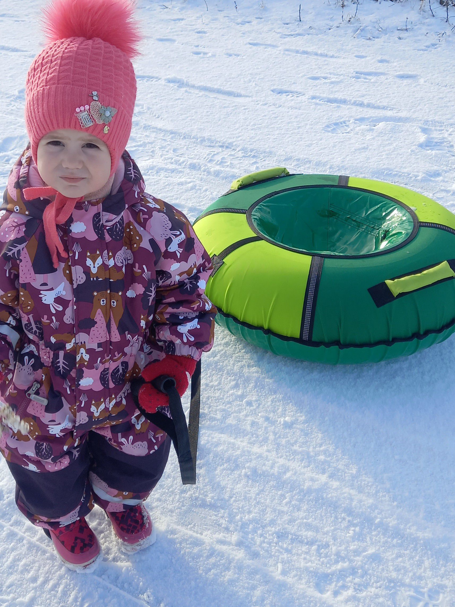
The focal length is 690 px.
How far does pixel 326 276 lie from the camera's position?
7.20 ft

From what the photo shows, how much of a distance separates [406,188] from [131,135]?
158 centimetres

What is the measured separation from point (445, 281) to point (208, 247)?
2.55 ft

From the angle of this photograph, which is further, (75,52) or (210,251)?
(210,251)

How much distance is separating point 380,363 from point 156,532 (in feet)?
3.22

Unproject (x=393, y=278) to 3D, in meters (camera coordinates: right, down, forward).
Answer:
(0.52, -0.08, 2.22)

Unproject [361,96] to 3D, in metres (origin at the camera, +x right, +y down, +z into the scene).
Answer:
(0.80, -1.24, 4.15)

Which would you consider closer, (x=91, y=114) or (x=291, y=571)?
(x=91, y=114)

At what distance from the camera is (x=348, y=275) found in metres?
2.20

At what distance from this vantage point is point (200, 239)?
2473mm

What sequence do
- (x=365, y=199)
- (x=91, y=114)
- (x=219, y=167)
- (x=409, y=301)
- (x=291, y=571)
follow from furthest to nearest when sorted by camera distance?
1. (x=219, y=167)
2. (x=365, y=199)
3. (x=409, y=301)
4. (x=291, y=571)
5. (x=91, y=114)

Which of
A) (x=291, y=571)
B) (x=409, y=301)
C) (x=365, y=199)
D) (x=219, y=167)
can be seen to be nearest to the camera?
(x=291, y=571)

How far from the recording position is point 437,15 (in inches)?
206

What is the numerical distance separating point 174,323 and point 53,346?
0.27m

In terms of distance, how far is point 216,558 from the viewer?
1.76m

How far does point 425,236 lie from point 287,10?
12.3 feet

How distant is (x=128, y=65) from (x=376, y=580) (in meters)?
1.33

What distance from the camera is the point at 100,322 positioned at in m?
1.45

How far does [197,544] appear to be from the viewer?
179cm

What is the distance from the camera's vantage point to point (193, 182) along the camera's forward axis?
10.7ft

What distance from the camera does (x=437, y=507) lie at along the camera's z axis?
6.30 feet

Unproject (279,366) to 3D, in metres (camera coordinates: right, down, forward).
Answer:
(0.17, 0.21, 2.36)

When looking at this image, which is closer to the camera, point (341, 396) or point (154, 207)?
point (154, 207)
